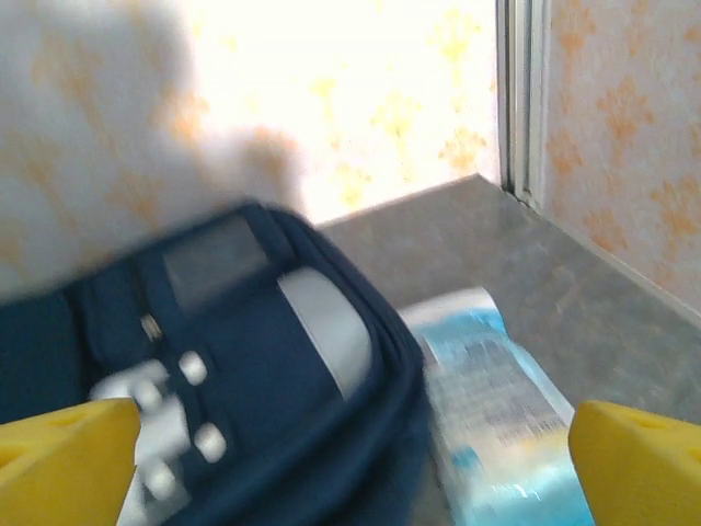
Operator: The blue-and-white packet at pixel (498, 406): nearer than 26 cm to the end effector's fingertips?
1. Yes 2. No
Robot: 1.
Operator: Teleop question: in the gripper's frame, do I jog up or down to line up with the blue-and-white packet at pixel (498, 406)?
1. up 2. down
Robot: 2.
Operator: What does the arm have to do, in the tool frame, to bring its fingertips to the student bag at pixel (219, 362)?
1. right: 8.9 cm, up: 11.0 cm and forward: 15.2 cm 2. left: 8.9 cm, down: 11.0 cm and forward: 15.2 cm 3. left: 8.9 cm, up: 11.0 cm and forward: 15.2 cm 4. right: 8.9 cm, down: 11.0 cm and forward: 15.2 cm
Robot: 2.
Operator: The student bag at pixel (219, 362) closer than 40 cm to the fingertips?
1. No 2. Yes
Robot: 2.
